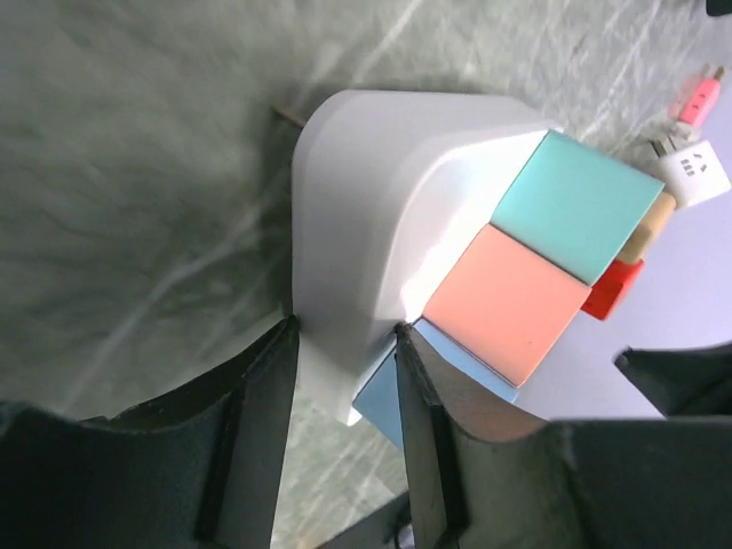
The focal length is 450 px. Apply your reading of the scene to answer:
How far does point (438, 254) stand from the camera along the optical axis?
0.139 metres

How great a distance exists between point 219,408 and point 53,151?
6.0 centimetres

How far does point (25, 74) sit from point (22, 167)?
0.056ft

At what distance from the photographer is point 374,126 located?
109mm

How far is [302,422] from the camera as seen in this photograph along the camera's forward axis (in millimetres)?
223

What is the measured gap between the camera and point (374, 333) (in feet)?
0.443

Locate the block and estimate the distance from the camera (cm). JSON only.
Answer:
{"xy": [506, 301], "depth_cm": 15.6}

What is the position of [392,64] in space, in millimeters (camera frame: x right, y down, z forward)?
(9, -67, 140)

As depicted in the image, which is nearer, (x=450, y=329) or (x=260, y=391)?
(x=260, y=391)

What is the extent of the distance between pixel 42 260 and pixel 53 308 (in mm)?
13

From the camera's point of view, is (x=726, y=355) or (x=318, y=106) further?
(x=726, y=355)

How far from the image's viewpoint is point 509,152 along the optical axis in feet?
0.452

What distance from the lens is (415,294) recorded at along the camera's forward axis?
0.473 ft

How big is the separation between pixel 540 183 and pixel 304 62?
90 millimetres

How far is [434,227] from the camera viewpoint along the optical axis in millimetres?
123

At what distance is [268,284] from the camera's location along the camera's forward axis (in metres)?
0.151

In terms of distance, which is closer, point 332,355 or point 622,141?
point 332,355

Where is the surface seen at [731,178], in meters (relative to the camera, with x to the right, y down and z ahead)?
(0.573, -0.154, 0.691)
